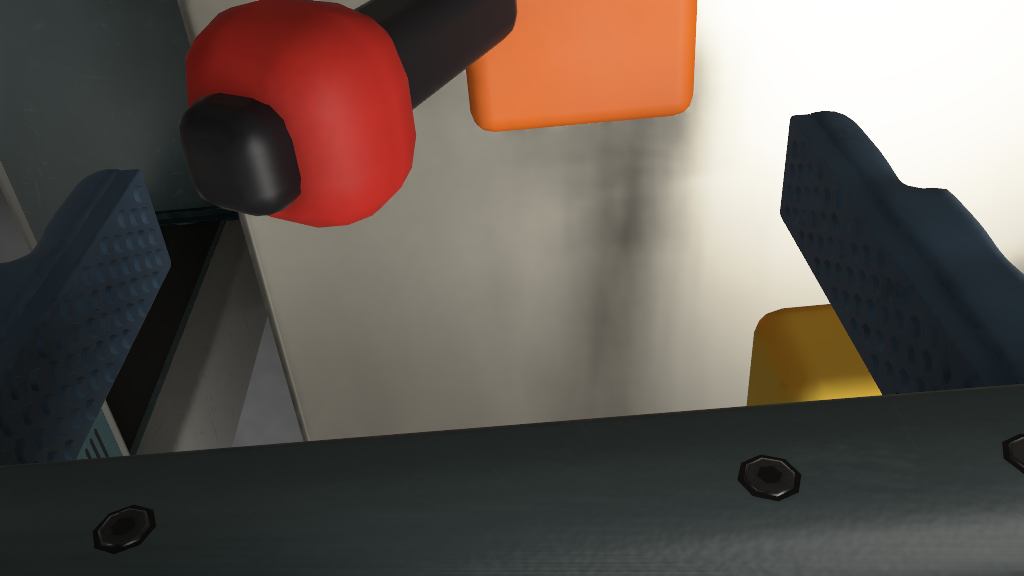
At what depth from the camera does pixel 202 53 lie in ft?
0.638

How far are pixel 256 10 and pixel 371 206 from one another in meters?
0.048

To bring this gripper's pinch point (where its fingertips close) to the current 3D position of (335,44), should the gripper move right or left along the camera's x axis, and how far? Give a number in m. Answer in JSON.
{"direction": "left", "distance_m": 0.029}

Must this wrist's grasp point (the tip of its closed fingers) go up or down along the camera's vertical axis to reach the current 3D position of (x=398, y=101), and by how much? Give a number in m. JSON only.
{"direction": "up", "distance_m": 0.023}

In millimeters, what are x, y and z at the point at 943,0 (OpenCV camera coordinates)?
(187, -125, 399)

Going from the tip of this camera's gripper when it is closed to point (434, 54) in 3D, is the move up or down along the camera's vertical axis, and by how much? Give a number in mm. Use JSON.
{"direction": "up", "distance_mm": 42}

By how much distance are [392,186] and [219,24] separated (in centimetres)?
5.0

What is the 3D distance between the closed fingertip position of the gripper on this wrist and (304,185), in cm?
5.0

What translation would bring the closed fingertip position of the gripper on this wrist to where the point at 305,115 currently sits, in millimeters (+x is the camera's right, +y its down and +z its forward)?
(-34, -18, 24)

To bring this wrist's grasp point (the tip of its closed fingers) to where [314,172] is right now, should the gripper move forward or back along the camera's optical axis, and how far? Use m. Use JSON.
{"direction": "forward", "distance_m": 0.030}

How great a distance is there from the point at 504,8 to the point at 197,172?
0.108 m

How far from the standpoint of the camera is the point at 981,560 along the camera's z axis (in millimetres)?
64

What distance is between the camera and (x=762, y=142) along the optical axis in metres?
0.434

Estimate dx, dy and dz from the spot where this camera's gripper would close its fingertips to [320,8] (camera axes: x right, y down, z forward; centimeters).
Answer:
(-3.3, -4.2, 3.2)

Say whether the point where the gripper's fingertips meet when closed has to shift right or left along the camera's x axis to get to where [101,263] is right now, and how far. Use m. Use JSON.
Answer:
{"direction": "left", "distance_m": 0.055}

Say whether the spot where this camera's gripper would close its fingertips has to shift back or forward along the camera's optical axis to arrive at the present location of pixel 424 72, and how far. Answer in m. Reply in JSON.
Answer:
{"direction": "forward", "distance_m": 0.066}

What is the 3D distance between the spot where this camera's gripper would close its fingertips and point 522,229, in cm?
29.2

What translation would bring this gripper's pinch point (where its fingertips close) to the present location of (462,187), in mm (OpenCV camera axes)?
(-16, -31, 276)

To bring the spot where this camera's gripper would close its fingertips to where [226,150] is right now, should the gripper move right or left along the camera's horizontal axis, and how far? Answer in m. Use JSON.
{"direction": "left", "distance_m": 0.050}

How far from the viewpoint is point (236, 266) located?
1024mm
